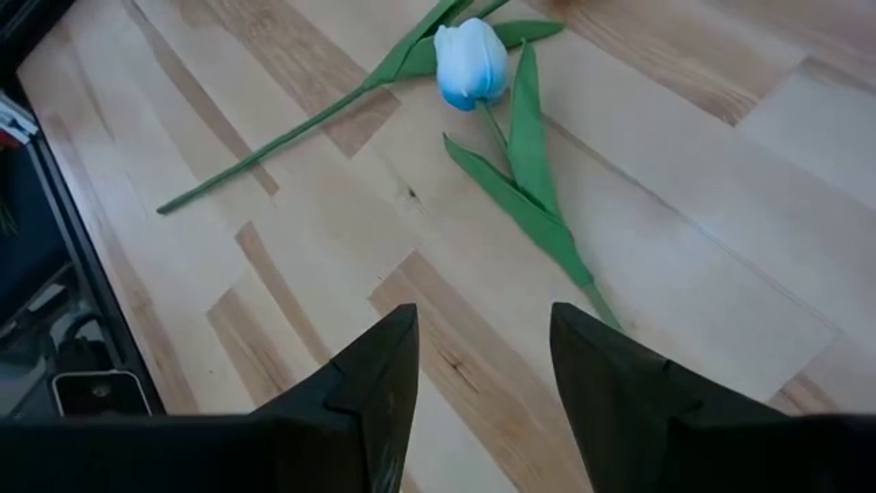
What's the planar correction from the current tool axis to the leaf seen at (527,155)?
27 millimetres right, then 23 millimetres up
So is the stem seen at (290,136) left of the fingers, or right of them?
Left
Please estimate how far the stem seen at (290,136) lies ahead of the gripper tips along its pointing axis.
198 millimetres
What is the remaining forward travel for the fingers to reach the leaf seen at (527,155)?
111 millimetres
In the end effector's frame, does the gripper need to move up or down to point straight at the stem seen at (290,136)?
Up
